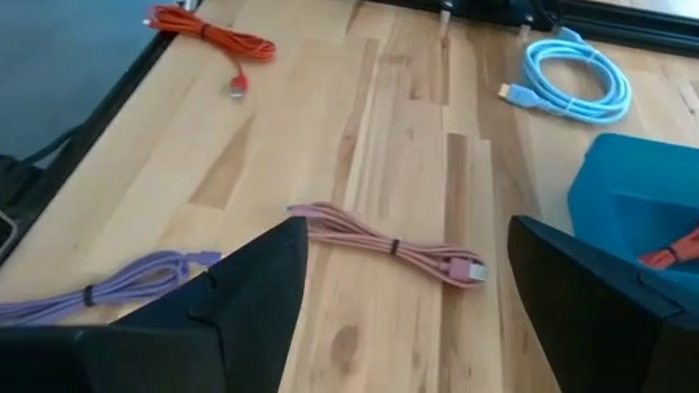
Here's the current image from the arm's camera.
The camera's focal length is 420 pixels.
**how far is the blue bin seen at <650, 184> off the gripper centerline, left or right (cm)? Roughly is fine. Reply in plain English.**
The side offset from the fingertips to the blue bin seen at <650, 184> works out to 24 centimetres right.

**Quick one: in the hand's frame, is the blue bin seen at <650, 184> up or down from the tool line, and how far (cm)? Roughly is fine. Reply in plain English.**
The up/down move of the end effector in its own frame that lines it up with the blue bin seen at <650, 184> is 10 centimetres down.

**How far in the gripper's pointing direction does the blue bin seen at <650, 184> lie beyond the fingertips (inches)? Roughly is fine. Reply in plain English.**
The fingertips would draw even with the blue bin seen at <650, 184> after a forward move of 10 inches.

